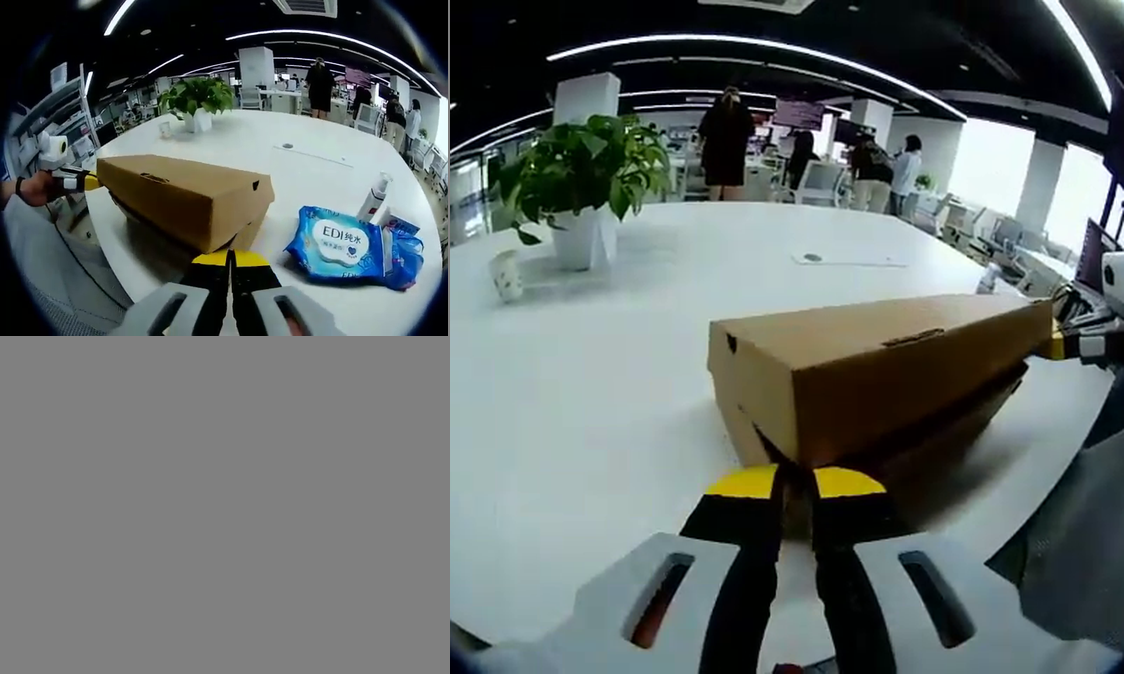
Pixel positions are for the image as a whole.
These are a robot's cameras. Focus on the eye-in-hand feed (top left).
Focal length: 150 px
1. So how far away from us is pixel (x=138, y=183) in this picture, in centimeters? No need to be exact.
13 centimeters
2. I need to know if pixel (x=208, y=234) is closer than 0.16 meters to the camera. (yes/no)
yes
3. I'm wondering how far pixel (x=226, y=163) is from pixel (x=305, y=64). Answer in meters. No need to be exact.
6.90 meters
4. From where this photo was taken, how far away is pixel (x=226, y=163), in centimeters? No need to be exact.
44 centimeters
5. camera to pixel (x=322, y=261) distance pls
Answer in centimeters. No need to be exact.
15 centimeters
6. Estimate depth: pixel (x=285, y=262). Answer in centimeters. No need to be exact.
19 centimeters
